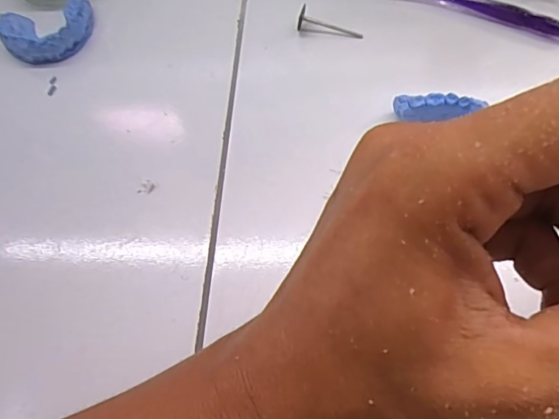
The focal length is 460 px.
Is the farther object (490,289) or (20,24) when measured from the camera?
(20,24)

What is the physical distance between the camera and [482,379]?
0.11 metres

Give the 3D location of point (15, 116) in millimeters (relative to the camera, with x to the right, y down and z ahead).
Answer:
(-314, -112, 562)

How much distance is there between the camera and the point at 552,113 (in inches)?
3.96

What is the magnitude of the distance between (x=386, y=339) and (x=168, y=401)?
0.251 feet

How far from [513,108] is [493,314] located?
5.1 centimetres

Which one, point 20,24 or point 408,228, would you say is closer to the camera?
point 408,228

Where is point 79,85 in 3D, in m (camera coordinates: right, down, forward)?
(-0.276, -0.173, 0.648)

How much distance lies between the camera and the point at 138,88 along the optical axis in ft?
2.45

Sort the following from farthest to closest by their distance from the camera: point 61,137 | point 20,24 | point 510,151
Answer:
point 61,137, point 20,24, point 510,151

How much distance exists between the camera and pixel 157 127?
0.78 metres

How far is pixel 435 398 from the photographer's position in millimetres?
111

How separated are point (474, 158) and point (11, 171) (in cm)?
62.8

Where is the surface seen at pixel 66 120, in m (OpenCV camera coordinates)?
(-0.288, -0.121, 0.638)

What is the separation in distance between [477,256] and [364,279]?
0.094 feet

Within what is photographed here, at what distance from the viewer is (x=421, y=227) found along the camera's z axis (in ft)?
0.35

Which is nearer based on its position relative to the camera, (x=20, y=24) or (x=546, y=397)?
(x=546, y=397)

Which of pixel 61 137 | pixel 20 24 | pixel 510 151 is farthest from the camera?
pixel 61 137

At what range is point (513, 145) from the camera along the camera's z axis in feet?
0.34

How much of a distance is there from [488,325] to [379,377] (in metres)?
0.03

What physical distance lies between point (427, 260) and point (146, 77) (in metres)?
0.73

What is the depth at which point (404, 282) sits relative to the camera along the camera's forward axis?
10.9 cm

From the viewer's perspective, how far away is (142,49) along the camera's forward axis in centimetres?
74.4
